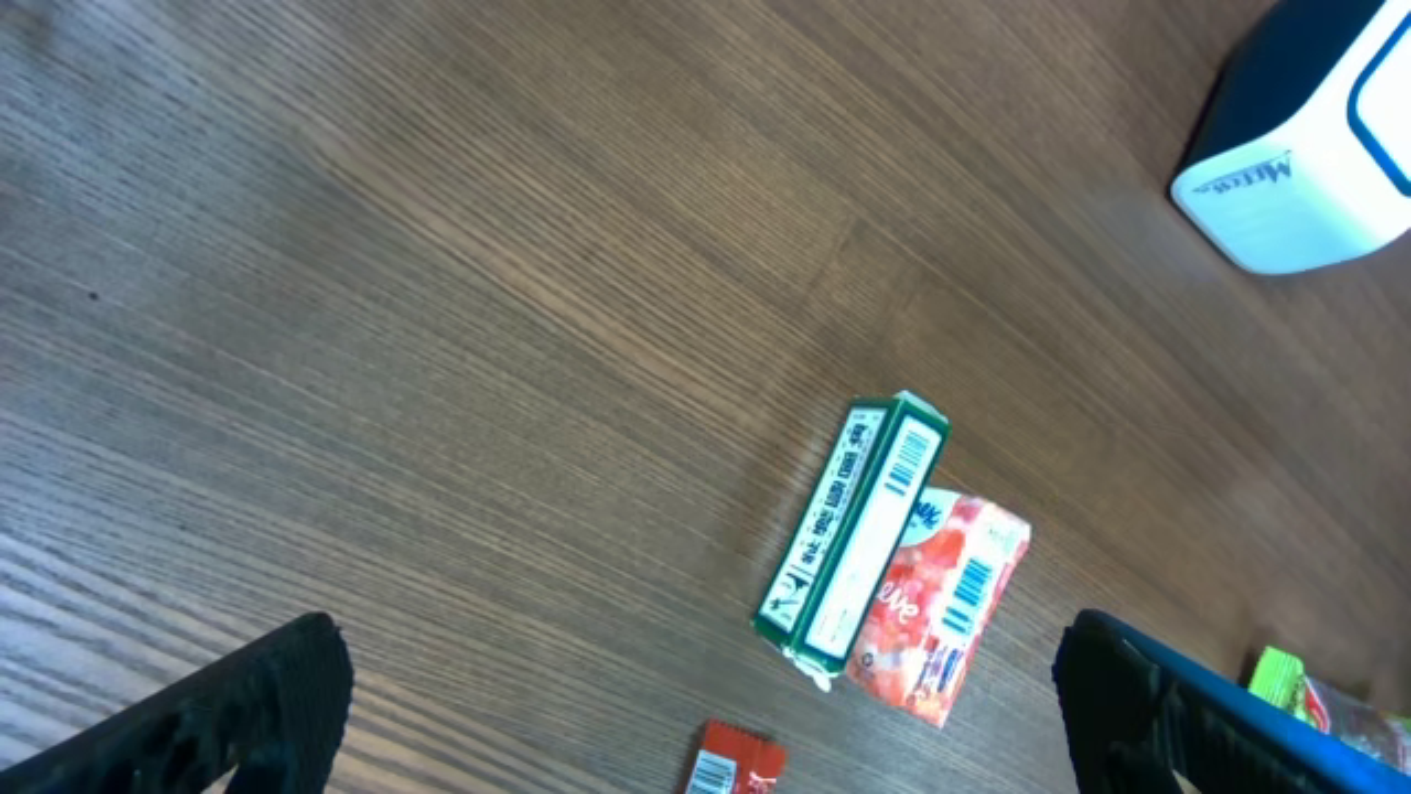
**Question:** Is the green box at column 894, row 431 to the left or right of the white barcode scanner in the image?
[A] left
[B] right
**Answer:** A

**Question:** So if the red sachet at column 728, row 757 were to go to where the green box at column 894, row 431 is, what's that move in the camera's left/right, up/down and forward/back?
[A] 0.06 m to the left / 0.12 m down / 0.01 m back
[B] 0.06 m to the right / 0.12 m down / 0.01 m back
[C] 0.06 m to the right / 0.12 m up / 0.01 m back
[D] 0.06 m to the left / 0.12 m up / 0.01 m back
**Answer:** C

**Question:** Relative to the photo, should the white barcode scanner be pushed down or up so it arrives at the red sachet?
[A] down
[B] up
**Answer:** A

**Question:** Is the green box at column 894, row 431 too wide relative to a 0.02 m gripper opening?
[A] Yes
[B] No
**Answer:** A

